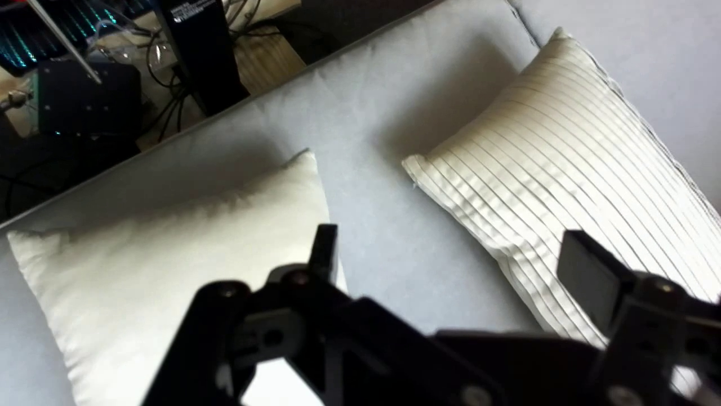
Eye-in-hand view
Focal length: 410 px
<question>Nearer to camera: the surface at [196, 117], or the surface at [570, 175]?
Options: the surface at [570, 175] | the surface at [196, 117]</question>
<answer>the surface at [570, 175]</answer>
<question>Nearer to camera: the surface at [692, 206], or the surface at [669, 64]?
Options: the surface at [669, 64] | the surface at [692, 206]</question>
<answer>the surface at [692, 206]</answer>
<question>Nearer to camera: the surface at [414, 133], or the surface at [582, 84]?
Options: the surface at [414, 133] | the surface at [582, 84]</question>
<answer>the surface at [582, 84]</answer>
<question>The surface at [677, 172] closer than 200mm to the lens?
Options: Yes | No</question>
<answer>No</answer>
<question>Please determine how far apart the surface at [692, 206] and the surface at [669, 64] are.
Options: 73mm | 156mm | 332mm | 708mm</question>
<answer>332mm</answer>
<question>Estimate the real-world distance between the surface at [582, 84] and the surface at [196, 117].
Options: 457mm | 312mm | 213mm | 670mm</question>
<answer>670mm</answer>
